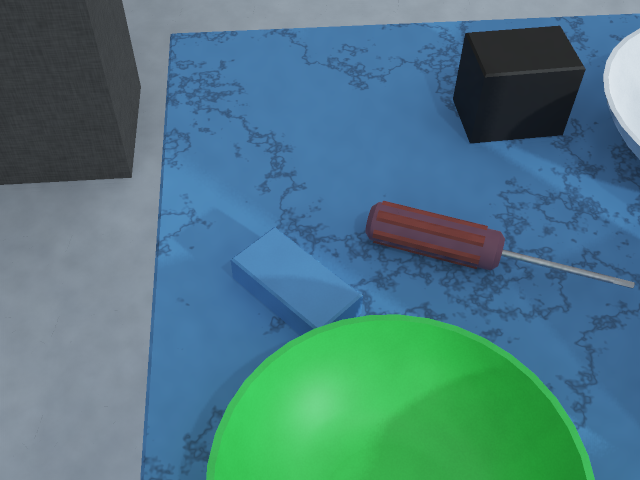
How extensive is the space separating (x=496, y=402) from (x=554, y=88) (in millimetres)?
200

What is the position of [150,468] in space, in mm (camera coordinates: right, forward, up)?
(-73, 323, -99)

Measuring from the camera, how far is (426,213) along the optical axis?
15.35 inches

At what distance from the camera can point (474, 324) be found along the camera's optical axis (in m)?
0.372

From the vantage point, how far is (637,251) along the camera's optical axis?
0.402 metres

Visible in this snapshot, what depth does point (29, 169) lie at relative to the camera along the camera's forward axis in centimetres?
169.9

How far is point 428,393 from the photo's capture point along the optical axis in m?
0.330

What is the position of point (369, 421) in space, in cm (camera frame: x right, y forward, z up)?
(2.2, 33.1, -8.0)

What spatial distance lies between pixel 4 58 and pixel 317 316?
4.377 ft

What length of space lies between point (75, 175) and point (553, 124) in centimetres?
145.9

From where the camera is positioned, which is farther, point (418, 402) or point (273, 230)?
point (273, 230)

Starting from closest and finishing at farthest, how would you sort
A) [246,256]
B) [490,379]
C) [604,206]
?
1. [490,379]
2. [246,256]
3. [604,206]

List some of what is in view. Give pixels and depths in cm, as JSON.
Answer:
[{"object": "screwdriver", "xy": [453, 240], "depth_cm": 38.1}]

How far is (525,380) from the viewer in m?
0.307

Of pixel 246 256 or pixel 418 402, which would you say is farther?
pixel 246 256

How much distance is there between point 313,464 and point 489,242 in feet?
0.467

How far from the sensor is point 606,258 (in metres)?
0.399

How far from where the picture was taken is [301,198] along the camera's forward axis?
1.394 feet
